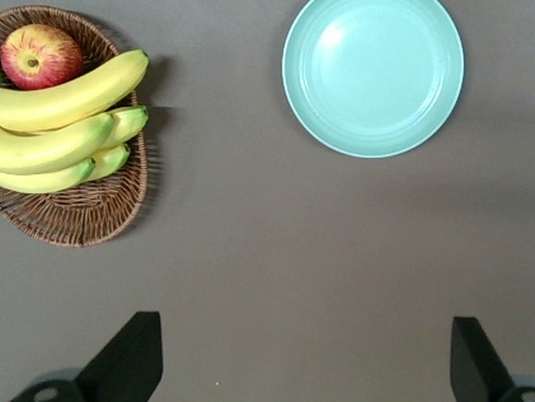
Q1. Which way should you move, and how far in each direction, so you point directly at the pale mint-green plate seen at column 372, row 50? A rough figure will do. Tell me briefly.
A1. It needs 2 inches right and 6 inches up.

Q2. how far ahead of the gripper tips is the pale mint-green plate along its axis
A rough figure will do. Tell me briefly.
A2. Approx. 16 inches.

